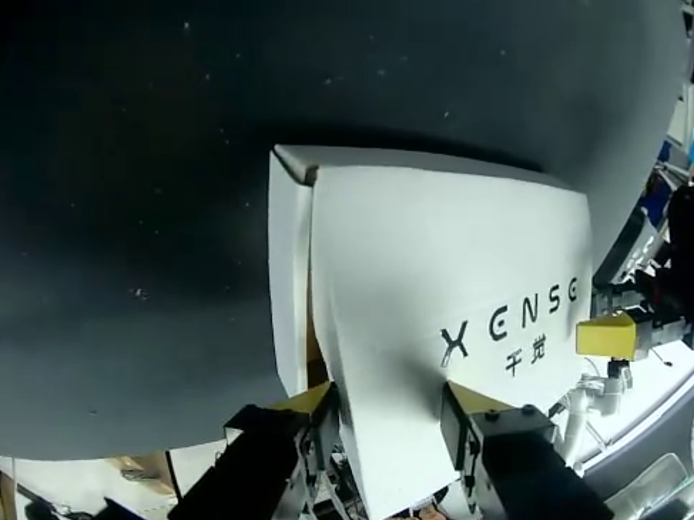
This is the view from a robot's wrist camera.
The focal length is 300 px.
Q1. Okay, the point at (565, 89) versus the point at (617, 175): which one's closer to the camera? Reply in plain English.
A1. The point at (565, 89), it seems.

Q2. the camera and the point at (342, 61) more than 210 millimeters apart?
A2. No.

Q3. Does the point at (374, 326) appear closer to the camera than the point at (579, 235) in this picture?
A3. Yes.

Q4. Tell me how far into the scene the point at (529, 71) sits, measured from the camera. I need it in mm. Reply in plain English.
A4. Depth: 122 millimeters.

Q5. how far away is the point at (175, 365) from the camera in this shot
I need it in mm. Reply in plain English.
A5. Somewhere near 141 millimeters.

